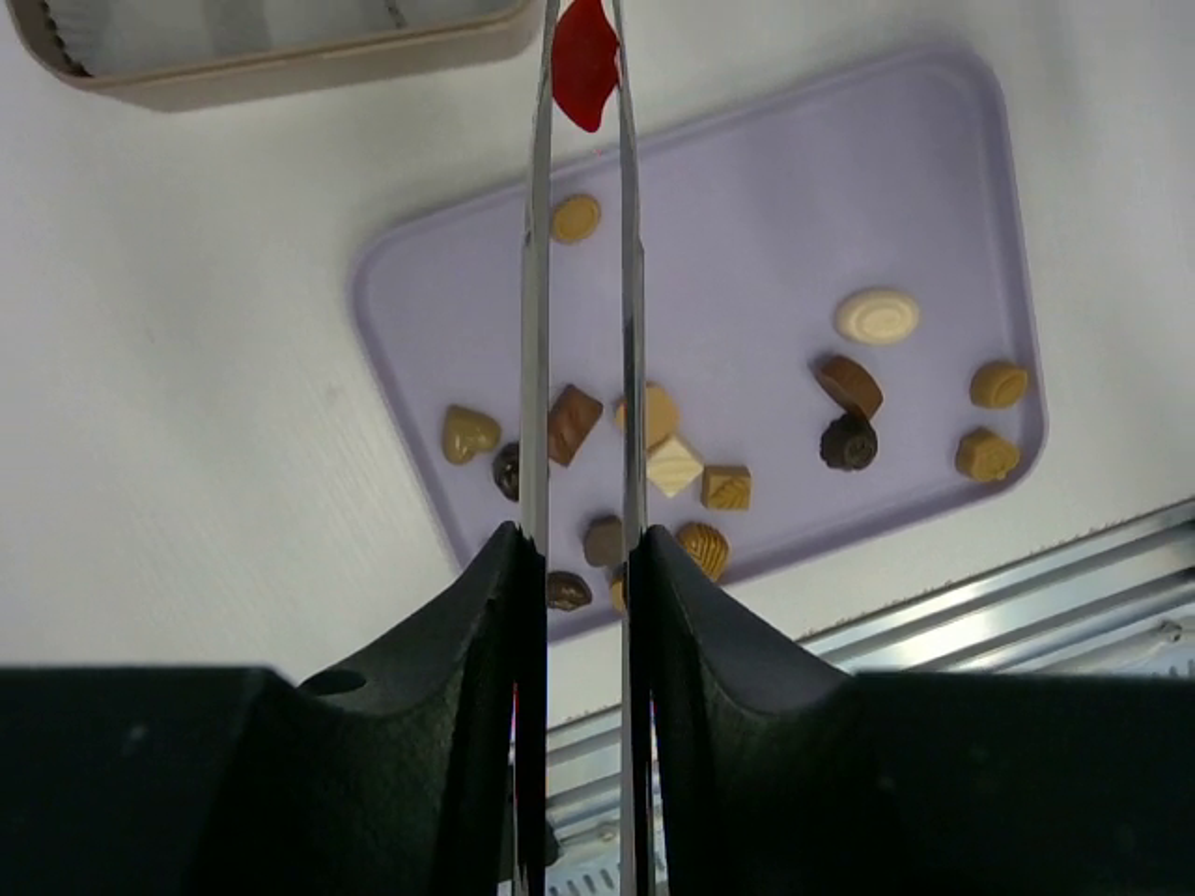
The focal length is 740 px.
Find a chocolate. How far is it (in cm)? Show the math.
Location: (673, 463)
Endpoints: (653, 485), (690, 448)
Size in the image = √((690 − 653)² + (485 − 448)²) = 52 px
Physical size ≈ 2.5 cm
Depth = focal length × physical size ÷ size in the image = 740 × 2.5 ÷ 52 = 35.6 cm
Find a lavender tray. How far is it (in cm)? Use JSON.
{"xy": [803, 206], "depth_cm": 33.8}
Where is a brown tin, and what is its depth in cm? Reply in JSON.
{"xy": [281, 71], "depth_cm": 27.6}
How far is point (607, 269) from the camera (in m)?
0.340
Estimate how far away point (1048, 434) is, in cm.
37.2
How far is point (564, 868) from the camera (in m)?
0.441
